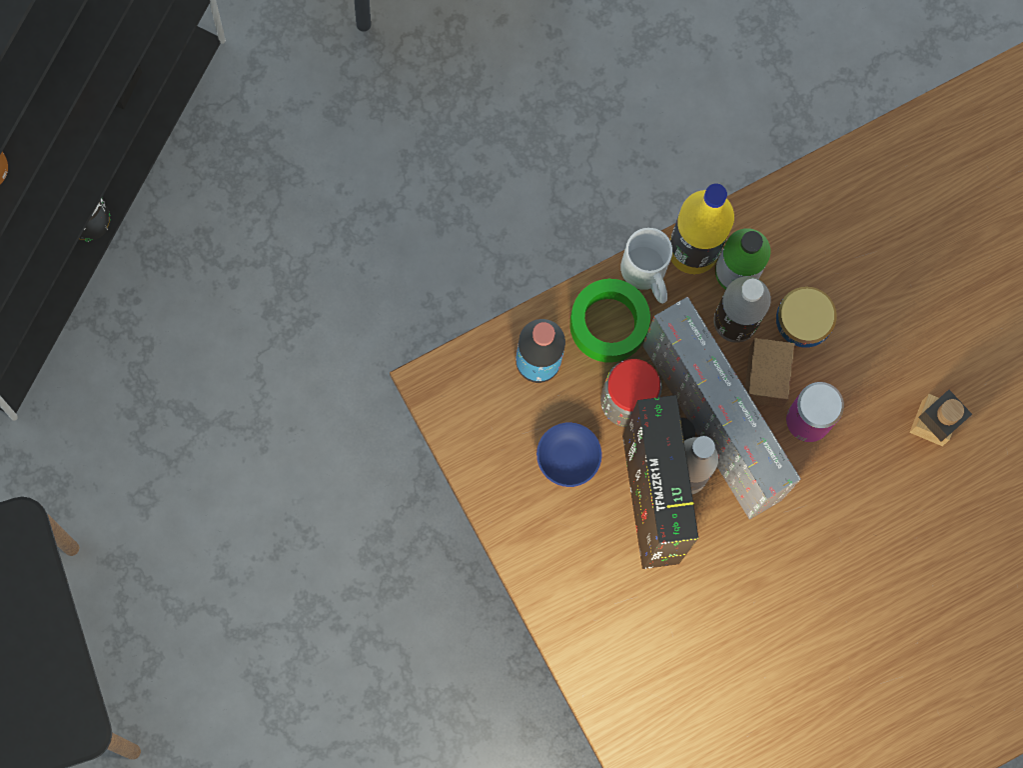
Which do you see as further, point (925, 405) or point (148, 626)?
point (148, 626)

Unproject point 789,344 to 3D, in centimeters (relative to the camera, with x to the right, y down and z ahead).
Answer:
(39.9, -5.7, 365.2)

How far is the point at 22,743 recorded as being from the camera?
4.034 metres

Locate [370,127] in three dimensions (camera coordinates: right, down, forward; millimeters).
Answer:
(-263, -476, 4727)

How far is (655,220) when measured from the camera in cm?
470.9

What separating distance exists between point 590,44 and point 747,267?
1.277 metres

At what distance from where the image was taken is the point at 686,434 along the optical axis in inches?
144.29

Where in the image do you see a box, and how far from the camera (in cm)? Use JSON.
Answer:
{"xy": [719, 408], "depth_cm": 349.2}

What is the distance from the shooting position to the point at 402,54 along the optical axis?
4757 mm

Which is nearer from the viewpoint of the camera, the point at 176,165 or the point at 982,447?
the point at 982,447

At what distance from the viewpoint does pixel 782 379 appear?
3.641 meters

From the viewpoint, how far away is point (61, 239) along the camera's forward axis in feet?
14.507

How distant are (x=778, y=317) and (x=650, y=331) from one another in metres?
0.215

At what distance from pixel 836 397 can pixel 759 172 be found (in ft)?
4.023

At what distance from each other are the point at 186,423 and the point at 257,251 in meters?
0.344

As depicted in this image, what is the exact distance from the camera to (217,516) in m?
4.577

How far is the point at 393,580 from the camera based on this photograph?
456.4 centimetres
